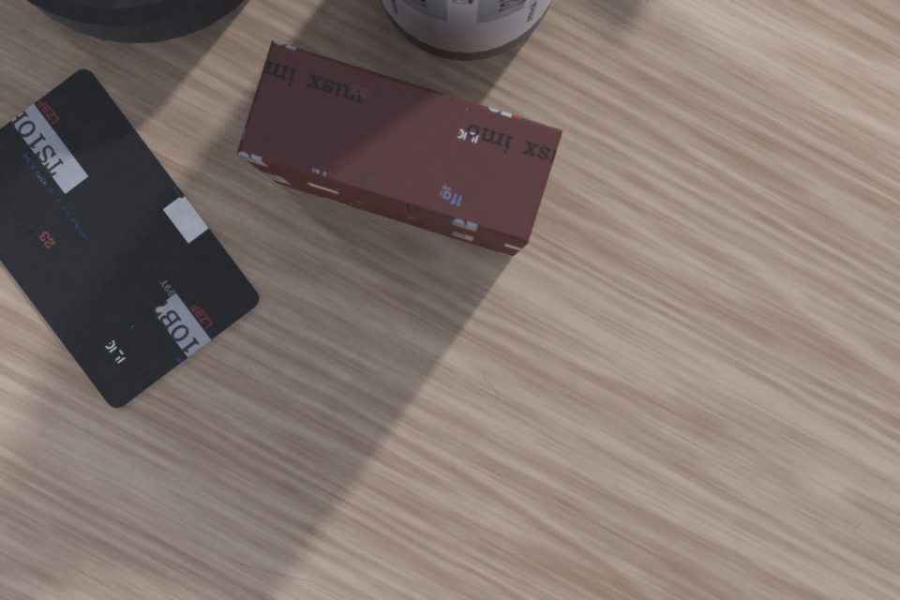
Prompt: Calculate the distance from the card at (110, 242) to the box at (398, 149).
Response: 12.4 cm

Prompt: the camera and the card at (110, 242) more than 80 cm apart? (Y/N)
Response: N

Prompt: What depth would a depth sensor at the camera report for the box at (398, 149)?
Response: 36.2 cm

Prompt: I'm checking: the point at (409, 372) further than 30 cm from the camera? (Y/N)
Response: Y

